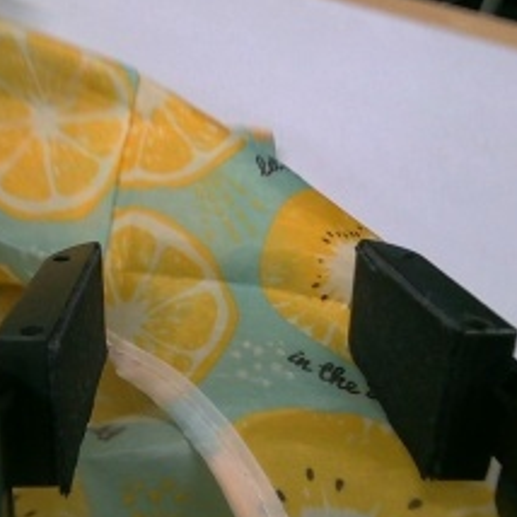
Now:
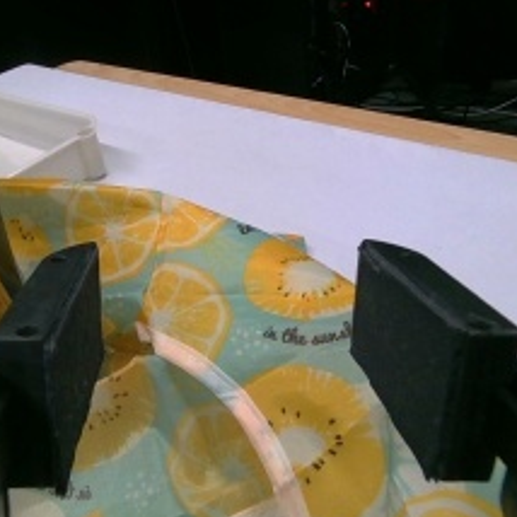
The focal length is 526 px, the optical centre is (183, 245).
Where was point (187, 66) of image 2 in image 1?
out of view
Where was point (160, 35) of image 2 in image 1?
out of view
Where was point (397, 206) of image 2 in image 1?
[390, 101]
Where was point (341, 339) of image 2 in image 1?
hidden
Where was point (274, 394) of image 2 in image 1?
[289, 443]
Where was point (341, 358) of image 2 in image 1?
hidden
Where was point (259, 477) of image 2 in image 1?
out of view
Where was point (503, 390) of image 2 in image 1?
on the gripper
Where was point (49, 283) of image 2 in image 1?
on the gripper
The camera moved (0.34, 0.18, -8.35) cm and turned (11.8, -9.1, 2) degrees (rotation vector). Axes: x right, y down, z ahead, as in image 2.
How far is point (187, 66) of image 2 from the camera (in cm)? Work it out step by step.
Match in image 1: out of view, so can't triangulate
Estimated depth ≈ 157.9 cm
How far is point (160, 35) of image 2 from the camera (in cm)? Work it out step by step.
Match in image 1: out of view, so can't triangulate
Estimated depth ≈ 152.0 cm
